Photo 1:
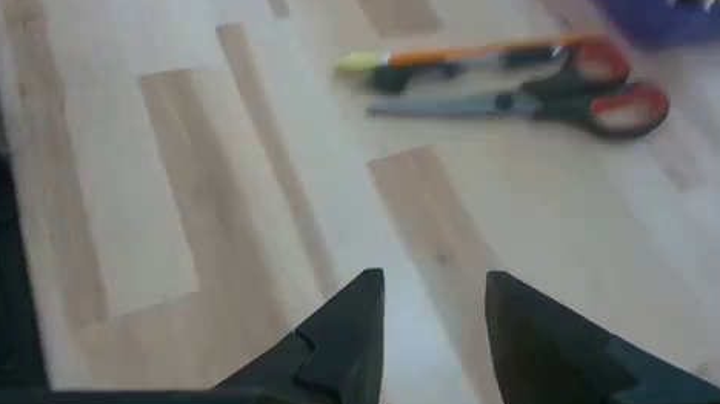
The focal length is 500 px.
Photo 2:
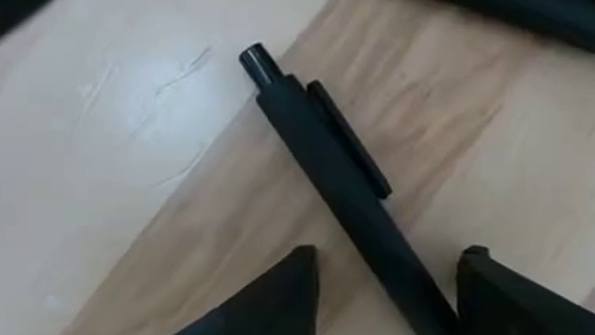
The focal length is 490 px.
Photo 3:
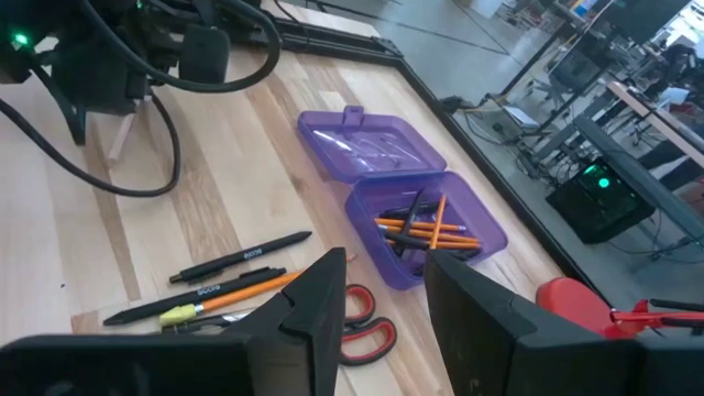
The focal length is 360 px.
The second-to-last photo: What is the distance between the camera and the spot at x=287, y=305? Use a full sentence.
In camera coordinates, the spot at x=287, y=305 has a depth of 7.4 cm.
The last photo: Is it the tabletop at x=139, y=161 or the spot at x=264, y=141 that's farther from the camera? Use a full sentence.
For the tabletop at x=139, y=161 versus the spot at x=264, y=141, the deeper object is the spot at x=264, y=141.
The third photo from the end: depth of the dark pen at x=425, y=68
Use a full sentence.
Judging by eye, the dark pen at x=425, y=68 is 28.0 cm from the camera.
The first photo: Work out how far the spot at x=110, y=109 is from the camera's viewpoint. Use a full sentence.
Looking through the camera, the spot at x=110, y=109 is about 23.1 cm away.
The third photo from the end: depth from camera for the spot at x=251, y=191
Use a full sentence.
The range from the camera to the spot at x=251, y=191 is 22.5 cm.
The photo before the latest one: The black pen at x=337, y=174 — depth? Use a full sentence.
The photo places the black pen at x=337, y=174 at a depth of 8.2 cm.
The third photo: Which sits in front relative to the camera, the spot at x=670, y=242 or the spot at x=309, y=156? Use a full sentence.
Depth-wise, of the spot at x=670, y=242 and the spot at x=309, y=156, the nearer is the spot at x=309, y=156.
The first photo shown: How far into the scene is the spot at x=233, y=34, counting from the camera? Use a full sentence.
The camera is separated from the spot at x=233, y=34 by 26.7 cm.
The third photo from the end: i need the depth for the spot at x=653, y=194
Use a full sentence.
The distance between the lens and the spot at x=653, y=194 is 27.5 cm.
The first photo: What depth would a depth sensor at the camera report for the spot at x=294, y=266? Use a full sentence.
The estimated depth of the spot at x=294, y=266 from the camera is 21.2 cm.
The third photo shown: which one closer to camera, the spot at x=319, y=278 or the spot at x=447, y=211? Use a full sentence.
Comparing the spot at x=319, y=278 and the spot at x=447, y=211, the smaller distance from the camera belongs to the spot at x=319, y=278.
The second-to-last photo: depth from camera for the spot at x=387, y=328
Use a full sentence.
The estimated depth of the spot at x=387, y=328 from the camera is 8.5 cm.
